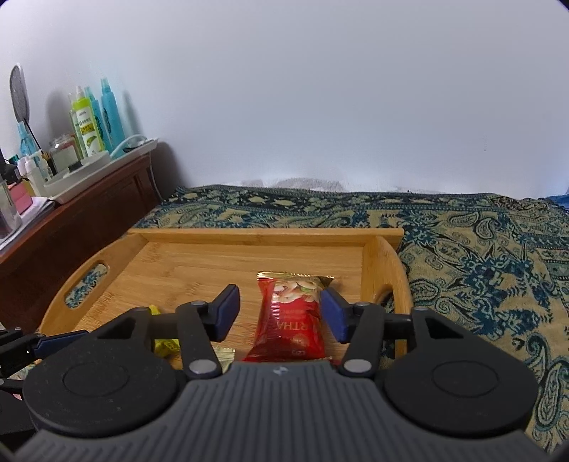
**Question:** Camera-to-surface at (500, 163) range?
(A) 114 millimeters
(B) 351 millimeters
(C) 200 millimeters
(D) 65 millimeters
**Answer:** B

**Question:** Estimate the distance from the camera to the surface at (144, 169).
(A) 513 millimeters
(B) 254 millimeters
**Answer:** A

**Question:** The surface at (464, 105) or the surface at (132, 69): which one is farther away from the camera?
(A) the surface at (132, 69)
(B) the surface at (464, 105)
**Answer:** A

